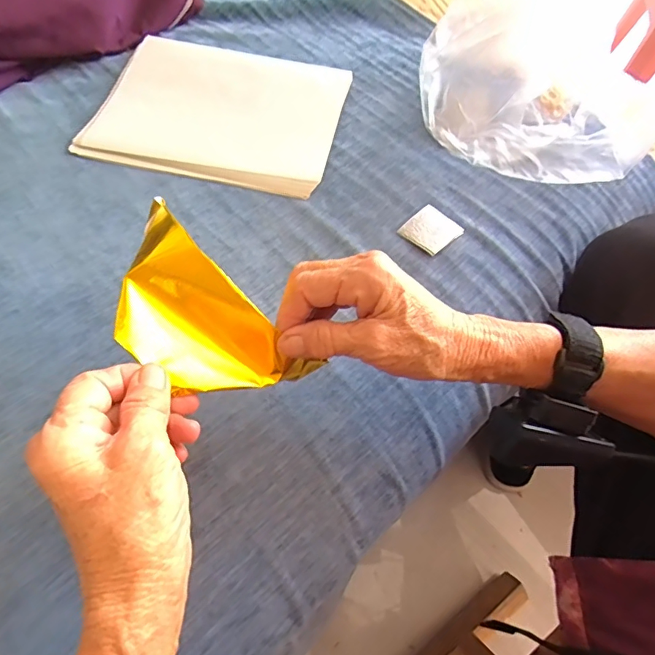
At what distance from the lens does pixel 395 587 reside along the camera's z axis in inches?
26.17

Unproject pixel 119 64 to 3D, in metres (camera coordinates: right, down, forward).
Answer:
(-0.243, -0.307, 0.556)

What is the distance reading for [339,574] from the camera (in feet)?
1.072

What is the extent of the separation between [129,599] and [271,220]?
32.9 cm

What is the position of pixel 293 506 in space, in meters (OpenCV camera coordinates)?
(-0.023, 0.120, 0.318)

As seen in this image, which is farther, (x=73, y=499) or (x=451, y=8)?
(x=451, y=8)

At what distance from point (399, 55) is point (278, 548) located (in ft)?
1.816

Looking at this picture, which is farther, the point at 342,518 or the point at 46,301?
the point at 46,301

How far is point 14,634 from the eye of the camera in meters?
0.272

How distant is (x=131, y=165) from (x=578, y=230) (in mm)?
437

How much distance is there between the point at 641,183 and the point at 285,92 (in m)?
0.383

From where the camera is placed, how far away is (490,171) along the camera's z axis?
468 millimetres

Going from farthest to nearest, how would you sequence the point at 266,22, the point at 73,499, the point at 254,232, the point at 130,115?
the point at 266,22, the point at 130,115, the point at 254,232, the point at 73,499

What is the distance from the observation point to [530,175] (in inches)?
18.26

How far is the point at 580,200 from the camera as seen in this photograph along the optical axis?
17.83 inches

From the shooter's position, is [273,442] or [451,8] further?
[451,8]

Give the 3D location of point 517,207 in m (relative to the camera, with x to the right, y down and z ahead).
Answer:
(0.179, -0.113, 0.446)

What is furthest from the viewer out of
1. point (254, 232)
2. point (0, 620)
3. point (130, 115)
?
point (130, 115)

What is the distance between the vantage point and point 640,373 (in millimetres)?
281

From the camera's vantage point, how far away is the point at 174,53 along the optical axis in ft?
1.822

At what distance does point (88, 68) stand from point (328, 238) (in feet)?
1.219

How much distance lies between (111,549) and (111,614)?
0.025 m

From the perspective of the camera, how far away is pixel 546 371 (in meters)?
0.285
